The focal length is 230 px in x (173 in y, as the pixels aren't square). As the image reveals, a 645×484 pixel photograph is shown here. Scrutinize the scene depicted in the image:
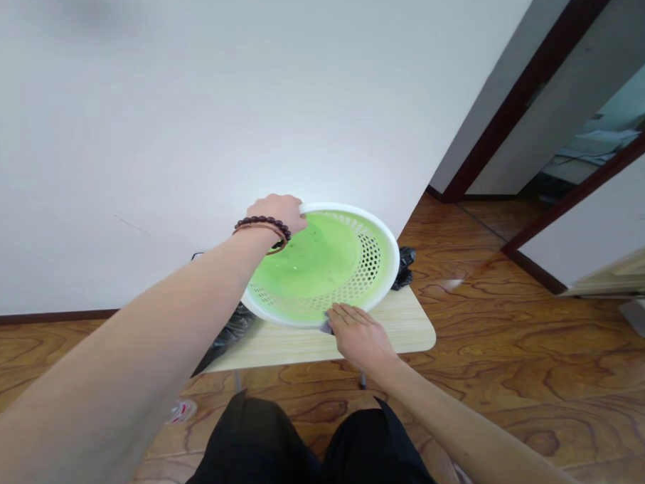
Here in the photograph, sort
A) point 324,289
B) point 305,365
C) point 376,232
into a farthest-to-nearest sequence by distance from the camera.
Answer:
point 305,365 → point 324,289 → point 376,232

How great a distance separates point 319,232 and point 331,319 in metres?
0.344

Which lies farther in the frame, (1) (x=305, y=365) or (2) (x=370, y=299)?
(1) (x=305, y=365)

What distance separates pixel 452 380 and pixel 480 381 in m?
0.113

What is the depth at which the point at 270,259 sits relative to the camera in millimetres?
585

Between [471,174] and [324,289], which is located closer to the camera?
[324,289]

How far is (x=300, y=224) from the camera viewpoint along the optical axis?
30.8 cm

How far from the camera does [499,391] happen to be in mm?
804

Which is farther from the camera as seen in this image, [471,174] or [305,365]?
[471,174]

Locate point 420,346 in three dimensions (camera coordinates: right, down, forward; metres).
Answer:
(0.211, 0.300, 0.477)

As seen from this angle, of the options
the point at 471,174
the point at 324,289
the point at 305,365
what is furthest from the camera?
the point at 471,174

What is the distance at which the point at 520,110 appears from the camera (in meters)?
1.423

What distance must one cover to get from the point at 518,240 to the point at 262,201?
1728 millimetres

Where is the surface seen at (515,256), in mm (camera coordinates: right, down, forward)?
(1251, 127, 1473)

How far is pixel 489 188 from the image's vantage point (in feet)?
6.560

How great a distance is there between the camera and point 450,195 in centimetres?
209.3

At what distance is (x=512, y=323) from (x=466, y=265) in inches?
18.44

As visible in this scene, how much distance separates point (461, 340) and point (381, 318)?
710 millimetres

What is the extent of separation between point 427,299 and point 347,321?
3.075ft

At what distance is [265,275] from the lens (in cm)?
54.7

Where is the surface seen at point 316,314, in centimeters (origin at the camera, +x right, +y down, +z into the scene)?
(-1.1, 18.0, 41.4)

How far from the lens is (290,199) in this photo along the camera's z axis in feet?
0.979

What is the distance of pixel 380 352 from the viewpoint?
29.6 cm
